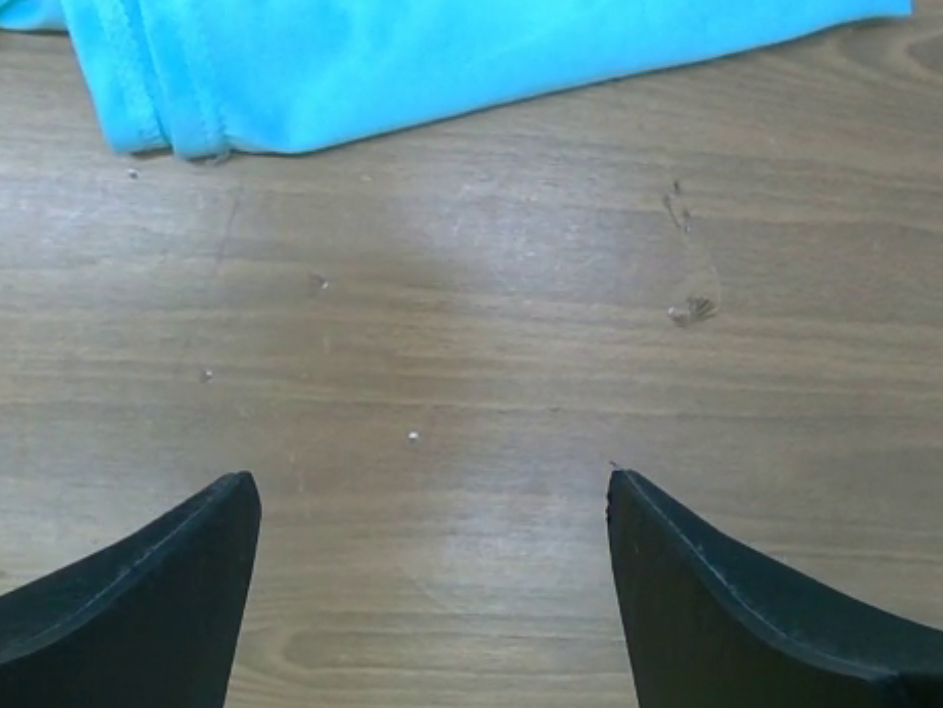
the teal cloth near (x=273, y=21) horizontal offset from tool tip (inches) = left: 1.9
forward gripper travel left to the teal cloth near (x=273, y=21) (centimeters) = 15.2
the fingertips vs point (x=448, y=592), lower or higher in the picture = higher
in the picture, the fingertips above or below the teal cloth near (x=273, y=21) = below
